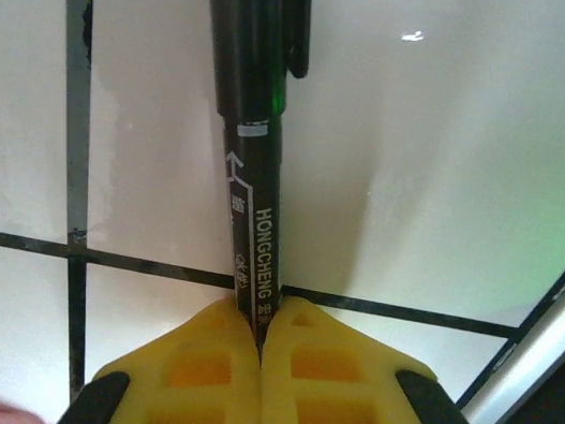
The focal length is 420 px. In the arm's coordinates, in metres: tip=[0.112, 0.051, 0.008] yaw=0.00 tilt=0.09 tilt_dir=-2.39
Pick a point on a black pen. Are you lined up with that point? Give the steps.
Black pen: at (254, 113)
Going straight down, the gripper lands at: (258, 319)
Offset right in the image ≈ 0.001 m
Offset up in the image ≈ 0.053 m
Image right, in the arm's axes = (cos(yaw), sin(yaw)) = (cos(0.00), sin(0.00)) = (1.000, 0.000)
Image up, in the arm's axes = (-sin(yaw), cos(yaw)) = (0.000, 1.000)
Move = offset right × image right + offset up × image up = 0.001 × (1.000, 0.000) + 0.053 × (0.000, 1.000) = (0.001, 0.053) m
New position = tip + move = (0.112, 0.051) + (0.001, 0.053) = (0.113, 0.104) m
Distance to move = √(0.001² + 0.053²) = 0.053 m
Lined up (within 0.02 m)? 0.053 ≥ 0.02, so no
